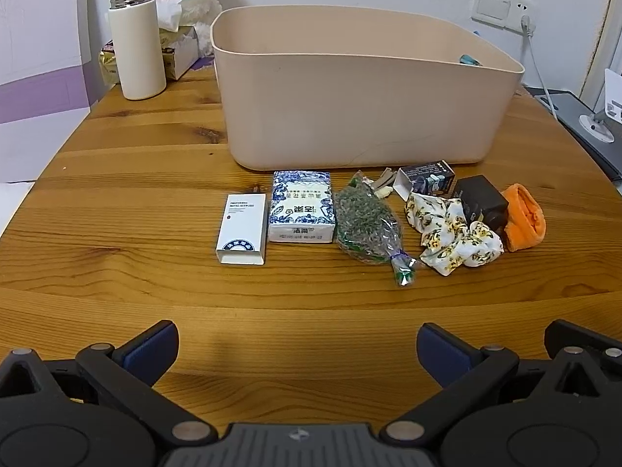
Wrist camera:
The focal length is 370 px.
> Now determine: the large beige bin or the white flask, which is farther from the camera? Answer in JSON.
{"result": "white flask"}
> Set the gripper width for the blue-and-white box at [302, 201]: how wide is it? Answer in millimetres. Answer in JSON.
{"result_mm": 47}
> Find the depth of the blue-and-white box at [302, 201]. Answer in millimetres. Answer in JSON.
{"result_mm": 275}
